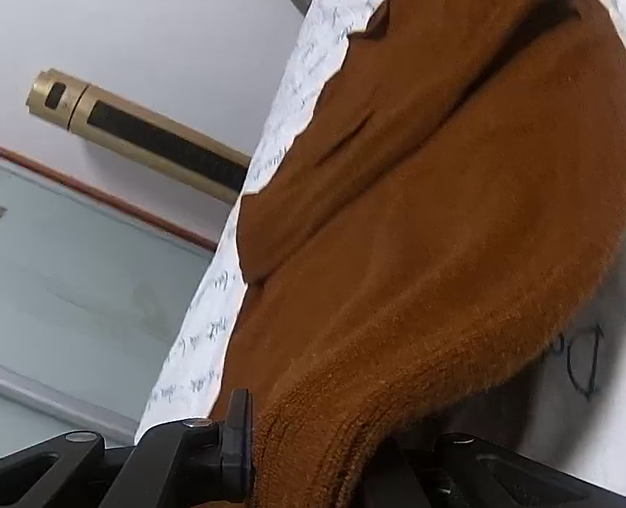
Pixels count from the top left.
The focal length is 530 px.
<question>Report the depth value at the surface at (557, 83).</question>
<answer>21.2cm</answer>
<question>Report the depth value at the surface at (205, 325).</question>
<answer>60.4cm</answer>
<question>Report the depth value at the surface at (63, 339).</question>
<answer>99.6cm</answer>
<question>Report the depth value at the surface at (400, 479).</question>
<answer>7.7cm</answer>
<question>Report the depth value at the surface at (213, 212).</question>
<answer>161.3cm</answer>
<question>Report the depth value at the surface at (596, 141).</question>
<answer>16.8cm</answer>
<question>How far is the surface at (261, 74) from me, looking through this camera?</question>
<answer>141.0cm</answer>
<question>Give the 3D distance separating the surface at (596, 141) and the surface at (261, 74).</question>
<answer>134.2cm</answer>
